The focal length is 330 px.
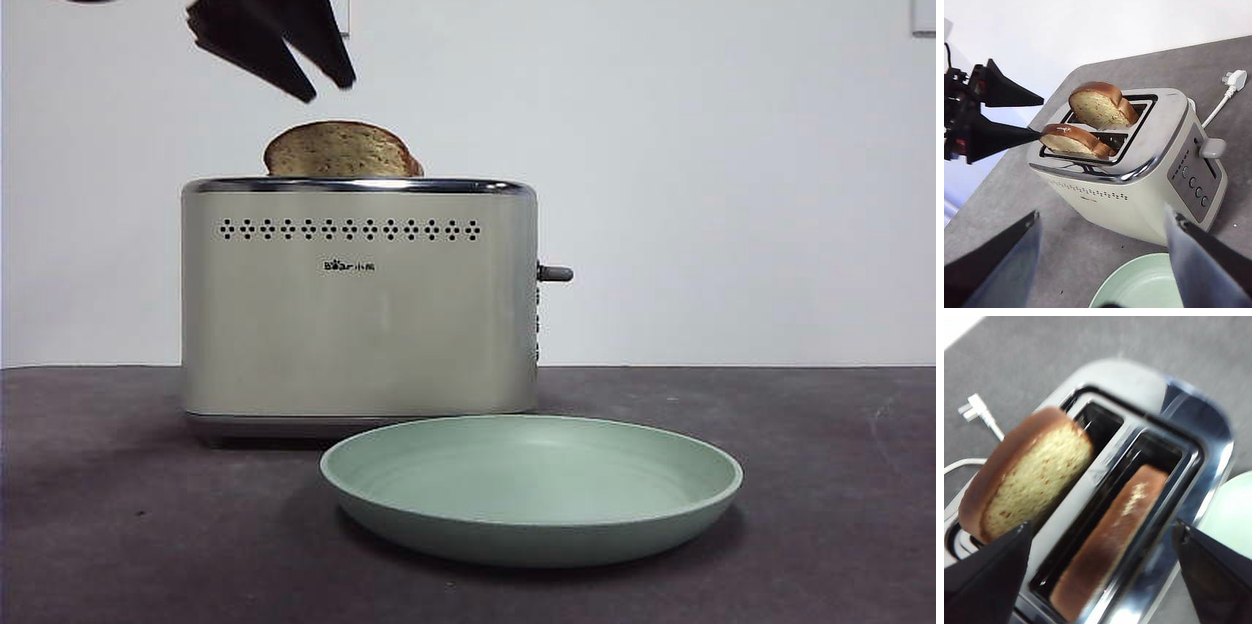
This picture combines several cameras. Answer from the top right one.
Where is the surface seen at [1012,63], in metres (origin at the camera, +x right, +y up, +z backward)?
(-0.350, 0.369, -1.369)

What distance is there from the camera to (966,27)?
4.379 feet

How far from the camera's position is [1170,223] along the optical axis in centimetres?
12.6

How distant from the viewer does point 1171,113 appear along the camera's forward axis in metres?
0.390

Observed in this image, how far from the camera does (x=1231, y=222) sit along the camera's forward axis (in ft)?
1.501

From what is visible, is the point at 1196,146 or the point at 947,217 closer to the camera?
the point at 1196,146

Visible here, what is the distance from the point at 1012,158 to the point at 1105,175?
618mm

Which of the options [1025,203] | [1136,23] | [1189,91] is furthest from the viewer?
[1136,23]

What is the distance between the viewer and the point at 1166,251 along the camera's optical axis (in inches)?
19.13

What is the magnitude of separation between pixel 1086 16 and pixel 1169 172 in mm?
710

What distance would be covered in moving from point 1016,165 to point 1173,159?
2.019 ft

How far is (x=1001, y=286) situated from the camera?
9.0 cm

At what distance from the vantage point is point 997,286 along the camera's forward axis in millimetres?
87

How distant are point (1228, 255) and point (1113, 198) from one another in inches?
12.62

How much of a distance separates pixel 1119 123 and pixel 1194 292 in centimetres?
36.7

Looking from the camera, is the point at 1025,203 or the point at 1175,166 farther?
the point at 1025,203

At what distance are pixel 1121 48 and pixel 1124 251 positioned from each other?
2.105ft

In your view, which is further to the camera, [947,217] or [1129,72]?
[947,217]

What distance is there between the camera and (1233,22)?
2.368 feet

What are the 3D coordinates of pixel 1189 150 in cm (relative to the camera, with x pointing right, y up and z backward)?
(11.0, 0.4, -39.5)

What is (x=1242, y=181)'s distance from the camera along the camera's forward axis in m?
0.491

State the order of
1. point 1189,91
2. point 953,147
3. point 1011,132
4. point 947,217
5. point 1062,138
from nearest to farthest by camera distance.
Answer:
1. point 953,147
2. point 1011,132
3. point 1062,138
4. point 1189,91
5. point 947,217

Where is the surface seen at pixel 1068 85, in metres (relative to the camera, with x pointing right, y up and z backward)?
(-0.097, 0.222, -1.081)
